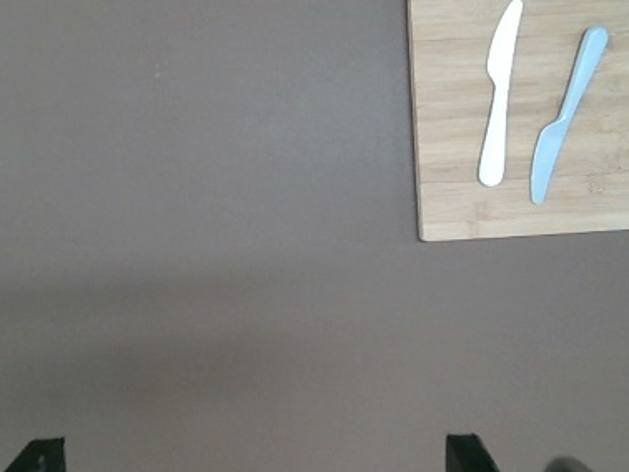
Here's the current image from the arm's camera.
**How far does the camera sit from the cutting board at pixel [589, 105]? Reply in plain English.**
By my estimate, the cutting board at pixel [589, 105] is 0.609 m from the camera.

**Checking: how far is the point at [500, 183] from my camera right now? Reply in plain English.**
The point at [500, 183] has a depth from the camera of 0.611 m.

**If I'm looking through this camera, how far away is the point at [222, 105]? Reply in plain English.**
The z-distance from the camera to the point at [222, 105] is 0.604 m.

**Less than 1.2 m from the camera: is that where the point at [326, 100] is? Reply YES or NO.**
YES

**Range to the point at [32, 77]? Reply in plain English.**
The estimated depth of the point at [32, 77] from the camera is 0.592 m.

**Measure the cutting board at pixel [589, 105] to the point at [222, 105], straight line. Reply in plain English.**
As the crow flies, the cutting board at pixel [589, 105] to the point at [222, 105] is 0.348 m.

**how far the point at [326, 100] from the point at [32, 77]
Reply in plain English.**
Going straight from the point at [326, 100] to the point at [32, 77] covers 0.278 m.

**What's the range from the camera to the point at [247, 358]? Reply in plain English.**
The range from the camera to the point at [247, 358] is 0.625 m.

